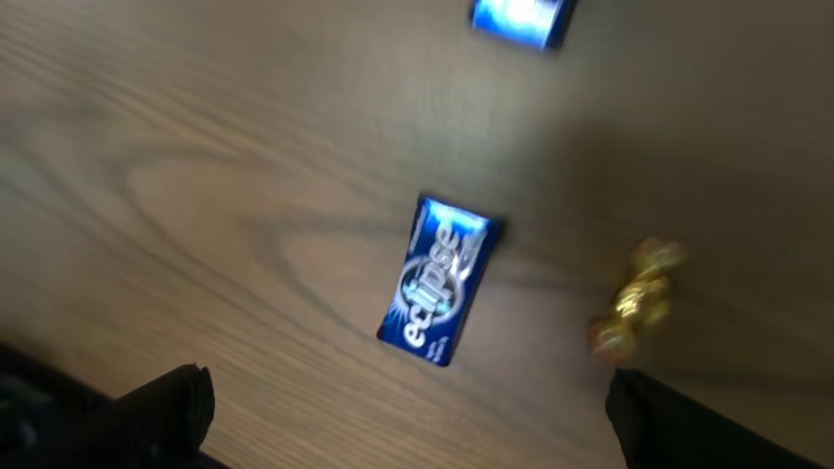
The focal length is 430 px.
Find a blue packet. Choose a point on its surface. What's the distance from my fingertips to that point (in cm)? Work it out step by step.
Where the fingertips would meet: at (416, 369), depth: about 9.9 cm
Blue packet: at (439, 282), depth: about 18.9 cm
Forward = object depth - fingertip depth = 18.9 - 9.9 = 9.0 cm
Right of the fingertips: about 1.1 cm
Down from the fingertips: about -1.1 cm
Total distance = sqrt(forward^2 + right^2 + down^2) = sqrt(9.0^2 + 1.1^2 + (-1.1)^2) = 9.1 cm
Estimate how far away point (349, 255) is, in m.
0.23
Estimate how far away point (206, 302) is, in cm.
25.7
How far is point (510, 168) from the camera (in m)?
0.19
